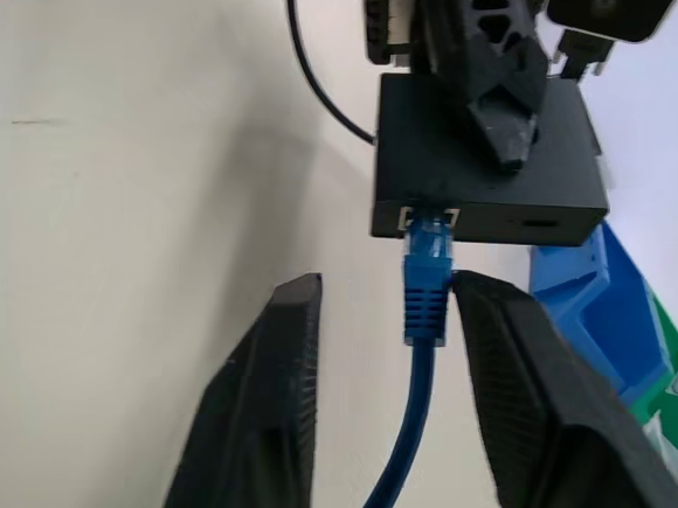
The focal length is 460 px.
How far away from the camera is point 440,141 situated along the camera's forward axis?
0.366 ft

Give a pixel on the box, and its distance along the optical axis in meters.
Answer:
[489, 164], 0.108 meters

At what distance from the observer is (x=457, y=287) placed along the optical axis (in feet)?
0.31

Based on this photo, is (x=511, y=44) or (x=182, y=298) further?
(x=182, y=298)

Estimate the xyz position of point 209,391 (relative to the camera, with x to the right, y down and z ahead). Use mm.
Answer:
(-19, 20, 67)

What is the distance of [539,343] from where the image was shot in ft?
0.22

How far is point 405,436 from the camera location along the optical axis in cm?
9.9

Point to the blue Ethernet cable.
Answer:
(424, 282)

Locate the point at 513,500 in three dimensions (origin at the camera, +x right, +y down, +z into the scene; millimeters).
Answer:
(26, 36, 68)

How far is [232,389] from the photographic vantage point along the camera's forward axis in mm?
67

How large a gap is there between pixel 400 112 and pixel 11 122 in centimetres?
14.8

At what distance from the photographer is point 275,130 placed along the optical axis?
0.27 m

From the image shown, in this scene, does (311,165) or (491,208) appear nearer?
(491,208)

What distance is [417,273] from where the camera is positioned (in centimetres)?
10.0

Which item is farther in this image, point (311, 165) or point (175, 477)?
point (311, 165)

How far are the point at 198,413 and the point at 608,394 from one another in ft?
0.18

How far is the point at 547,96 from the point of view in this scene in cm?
11.4

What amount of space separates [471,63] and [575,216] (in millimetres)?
44

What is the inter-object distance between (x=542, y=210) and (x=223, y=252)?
14.7cm
